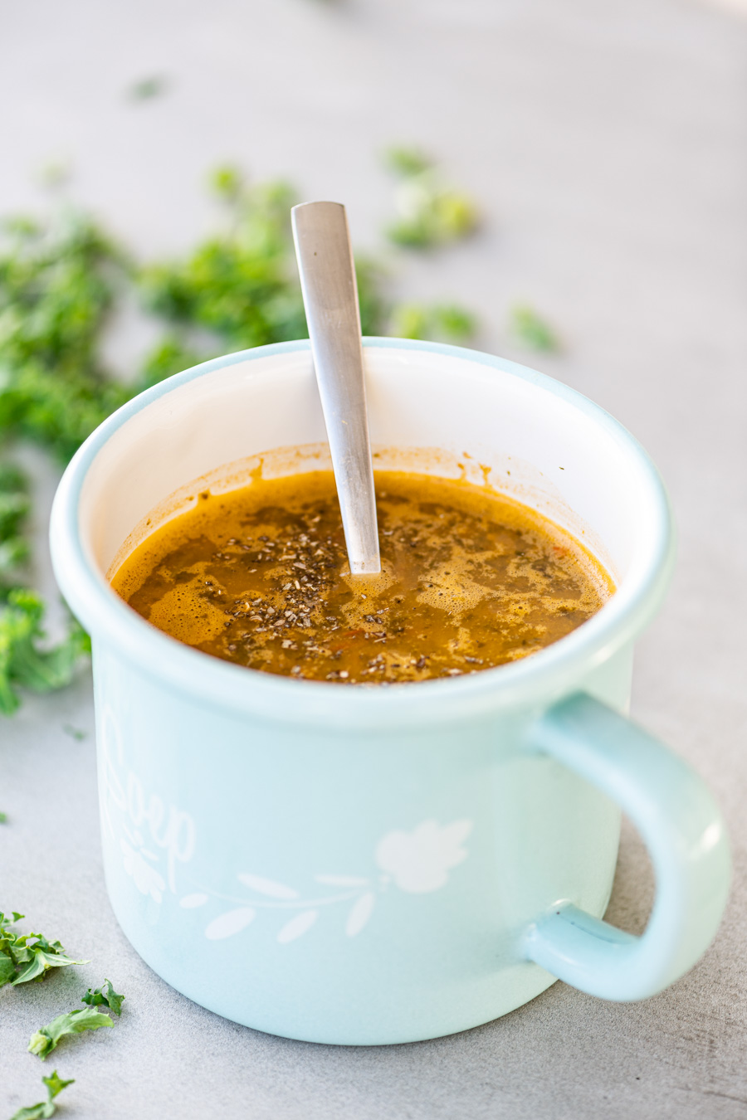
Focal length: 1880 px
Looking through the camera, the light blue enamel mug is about 11.3 in away.
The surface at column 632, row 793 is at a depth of 10.9 in.
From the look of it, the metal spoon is 13.7 in from the camera.
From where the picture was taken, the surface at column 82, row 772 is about 15.2 in away.
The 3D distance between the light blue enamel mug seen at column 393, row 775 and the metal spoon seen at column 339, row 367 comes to 3.6 in.
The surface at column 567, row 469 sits 13.7 in from the camera.
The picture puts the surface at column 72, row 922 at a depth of 13.9 in.
